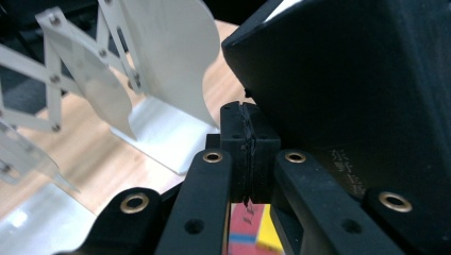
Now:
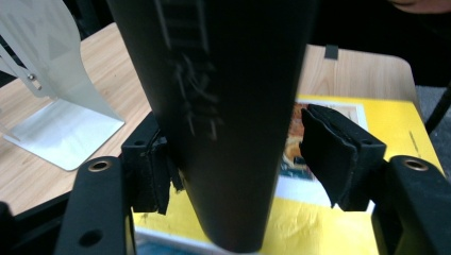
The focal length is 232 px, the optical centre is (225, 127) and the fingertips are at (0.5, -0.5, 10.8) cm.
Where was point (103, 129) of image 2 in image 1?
[199, 135]
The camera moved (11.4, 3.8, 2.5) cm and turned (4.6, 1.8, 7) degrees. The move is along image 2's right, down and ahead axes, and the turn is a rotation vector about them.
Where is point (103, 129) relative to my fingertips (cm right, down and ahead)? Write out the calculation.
In image 1: (199, 135)
Lens distortion: small
Corrected for the turn = (199, 135) rotated by (-4.6, -1.8, -7) degrees = (194, 157)
Disparity in x = 194 - 103 = 91 px
Pixels from centre = 194 - 225 = -31 px
Depth = (focal length · move right - pixels from centre · move ahead) / disparity = (232 · 11.4 - (-31) · 2.5) / 91 = (2644.8 - (-77.5)) / 91 = 2722.3 / 91 = 29.9 cm
Right of the camera ≈ -15.9 cm
Down from the camera ≈ 0.2 cm
Offset = (right, down, depth) - fingertips = (-15.9, 0.2, 29.9) - (0.5, -0.5, 10.8) = (-16.4, 0.7, 19.1) cm
Between the fingers? no
